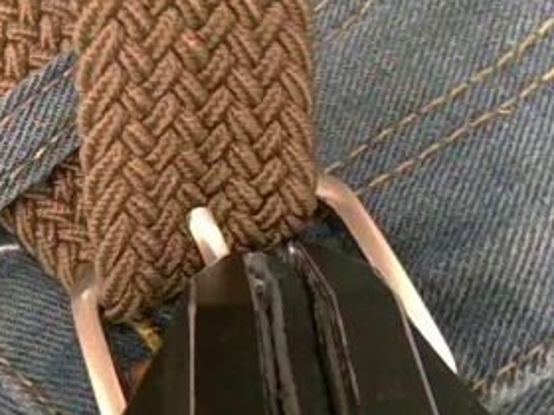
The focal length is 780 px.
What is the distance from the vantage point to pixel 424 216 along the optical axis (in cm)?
10.8

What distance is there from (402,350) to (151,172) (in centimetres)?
3.8

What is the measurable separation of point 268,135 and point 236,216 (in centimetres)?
1.1

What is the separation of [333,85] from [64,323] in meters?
0.053

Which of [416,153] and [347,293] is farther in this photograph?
[416,153]

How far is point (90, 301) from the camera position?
0.096 m

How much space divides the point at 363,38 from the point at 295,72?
1.27 inches

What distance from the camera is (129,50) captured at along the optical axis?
0.293 feet

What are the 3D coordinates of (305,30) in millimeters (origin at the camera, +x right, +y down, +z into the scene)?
(3, -21, 94)

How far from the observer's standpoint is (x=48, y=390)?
3.94 inches

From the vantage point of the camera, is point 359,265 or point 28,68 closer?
point 359,265

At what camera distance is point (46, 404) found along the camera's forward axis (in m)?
0.099

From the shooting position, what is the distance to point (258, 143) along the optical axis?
0.307 ft

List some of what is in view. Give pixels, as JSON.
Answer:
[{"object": "buckle", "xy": [214, 259]}]

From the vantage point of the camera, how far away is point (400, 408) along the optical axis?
2.52 inches

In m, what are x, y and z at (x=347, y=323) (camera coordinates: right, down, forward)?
(0.006, 0.011, 0.072)

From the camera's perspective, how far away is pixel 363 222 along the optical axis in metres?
0.100

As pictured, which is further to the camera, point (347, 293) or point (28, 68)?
point (28, 68)
